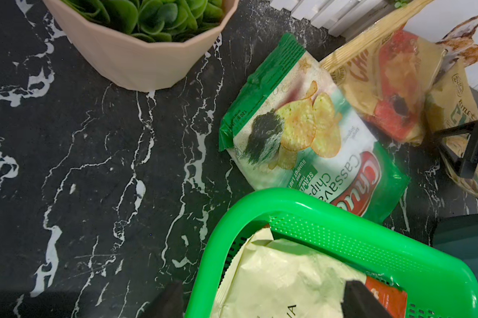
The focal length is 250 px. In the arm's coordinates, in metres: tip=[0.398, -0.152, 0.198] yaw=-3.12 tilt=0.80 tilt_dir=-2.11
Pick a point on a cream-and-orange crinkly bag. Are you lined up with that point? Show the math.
Cream-and-orange crinkly bag: at (277, 306)
Where the gripper would land if lowered straight down: (203, 252)
Gap right in the picture ≈ 0.092 m
Gap up in the picture ≈ -0.065 m
Picture right, in the arm's axes = (cos(yaw), sin(yaw)) = (cos(-3.12), sin(-3.12)) = (-1.000, -0.022)
Picture up, in the arm's axes = (-sin(yaw), cos(yaw)) = (0.022, -1.000)
Move = gap right × picture right + gap up × picture up = 0.092 × (-1.000, -0.022) + (-0.065) × (0.022, -1.000) = (-0.093, 0.063) m
Goal = tip + move = (0.398, -0.152) + (-0.093, 0.063) = (0.305, -0.089) m
Distance to move = √((-0.093)² + 0.063²) = 0.112 m
Lined up (within 0.02 m)? 0.112 ≥ 0.02, so no
